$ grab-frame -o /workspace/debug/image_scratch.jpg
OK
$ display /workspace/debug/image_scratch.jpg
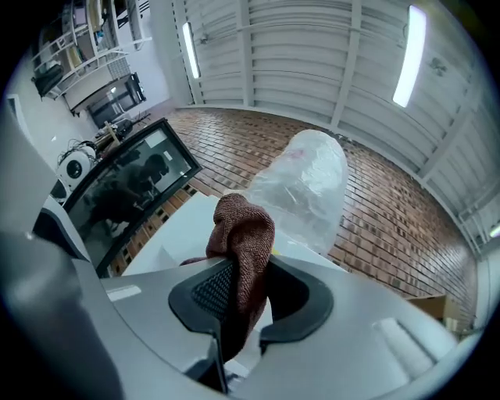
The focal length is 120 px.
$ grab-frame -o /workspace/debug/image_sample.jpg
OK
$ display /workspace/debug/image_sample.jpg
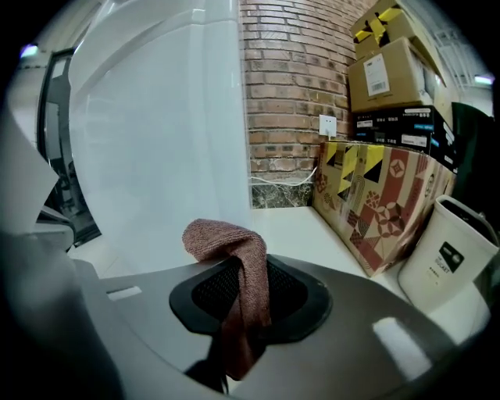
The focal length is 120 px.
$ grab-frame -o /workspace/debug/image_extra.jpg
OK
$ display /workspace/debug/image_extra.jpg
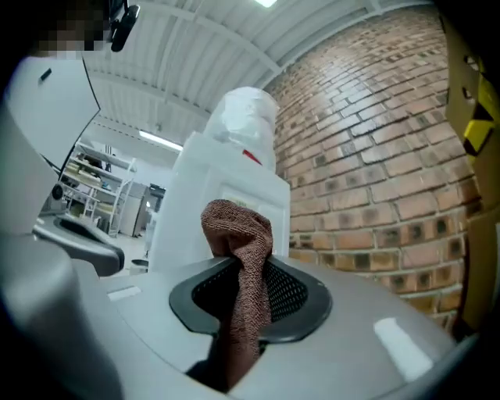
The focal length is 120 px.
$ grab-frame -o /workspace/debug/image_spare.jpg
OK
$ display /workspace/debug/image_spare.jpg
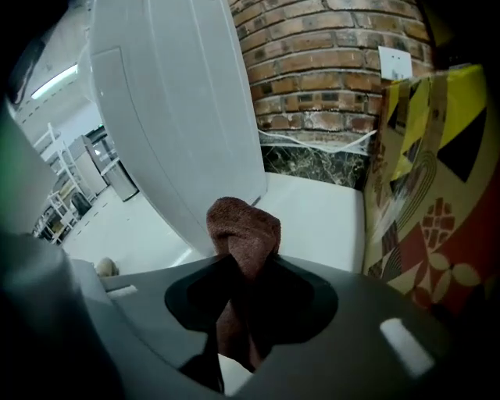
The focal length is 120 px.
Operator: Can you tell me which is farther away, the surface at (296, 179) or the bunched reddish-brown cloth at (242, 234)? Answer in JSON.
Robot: {"value": "surface at (296, 179)"}
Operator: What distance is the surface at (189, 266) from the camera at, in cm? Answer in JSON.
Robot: {"value_cm": 6.8}
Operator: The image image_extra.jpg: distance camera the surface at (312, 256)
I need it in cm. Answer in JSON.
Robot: {"value_cm": 34.0}
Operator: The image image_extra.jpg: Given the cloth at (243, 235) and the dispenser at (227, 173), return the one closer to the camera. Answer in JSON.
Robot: {"value": "cloth"}
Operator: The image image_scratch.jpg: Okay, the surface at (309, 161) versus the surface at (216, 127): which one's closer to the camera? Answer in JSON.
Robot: {"value": "surface at (309, 161)"}
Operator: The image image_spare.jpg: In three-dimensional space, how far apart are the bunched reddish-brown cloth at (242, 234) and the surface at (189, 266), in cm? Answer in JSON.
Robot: {"value_cm": 4.6}
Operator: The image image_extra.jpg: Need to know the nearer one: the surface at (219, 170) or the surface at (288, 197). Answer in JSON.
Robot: {"value": "surface at (219, 170)"}
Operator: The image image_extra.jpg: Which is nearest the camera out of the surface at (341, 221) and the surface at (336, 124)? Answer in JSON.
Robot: {"value": "surface at (341, 221)"}
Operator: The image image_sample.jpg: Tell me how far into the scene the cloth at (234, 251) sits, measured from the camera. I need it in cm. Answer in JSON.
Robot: {"value_cm": 9.3}
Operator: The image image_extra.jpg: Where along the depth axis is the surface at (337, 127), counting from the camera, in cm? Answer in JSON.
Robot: {"value_cm": 38.5}
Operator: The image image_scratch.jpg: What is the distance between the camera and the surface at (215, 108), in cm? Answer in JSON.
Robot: {"value_cm": 191.5}
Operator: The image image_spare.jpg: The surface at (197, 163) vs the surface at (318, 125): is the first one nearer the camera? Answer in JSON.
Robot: {"value": true}
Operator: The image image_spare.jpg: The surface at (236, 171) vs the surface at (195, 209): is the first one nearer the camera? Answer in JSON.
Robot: {"value": false}
